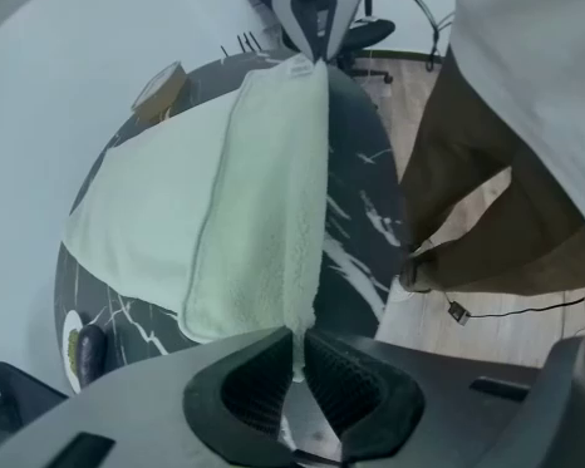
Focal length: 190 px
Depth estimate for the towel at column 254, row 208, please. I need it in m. It's about 0.150 m away.
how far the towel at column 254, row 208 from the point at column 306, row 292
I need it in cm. ~7.8 cm
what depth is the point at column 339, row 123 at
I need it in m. 0.174 m.
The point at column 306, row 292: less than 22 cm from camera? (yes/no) yes
